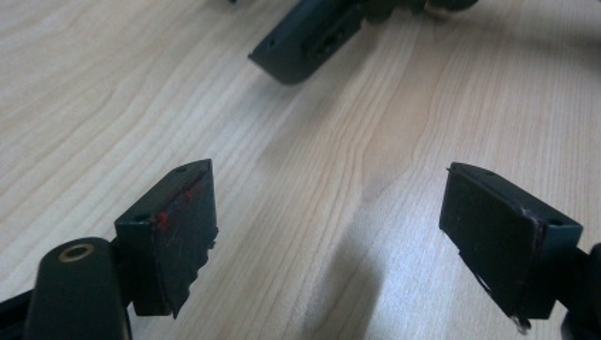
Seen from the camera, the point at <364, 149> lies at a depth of 14.9cm.
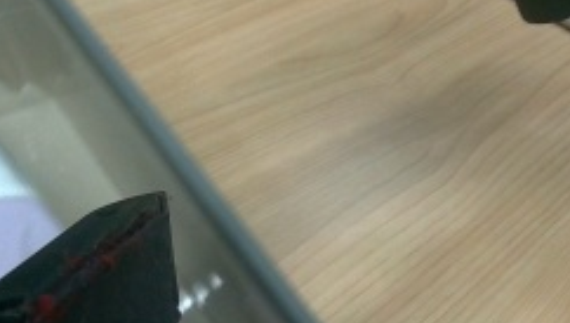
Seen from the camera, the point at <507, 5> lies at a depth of 36.4cm.
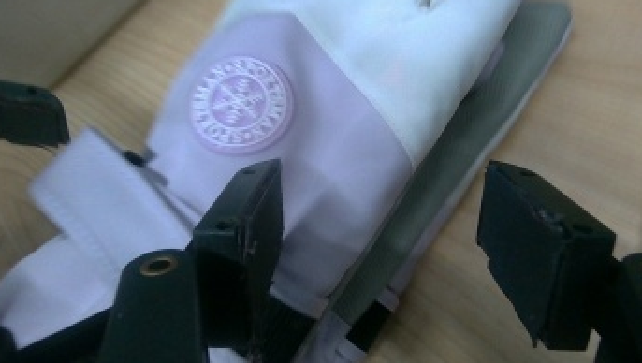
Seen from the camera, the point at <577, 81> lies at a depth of 16.6cm.
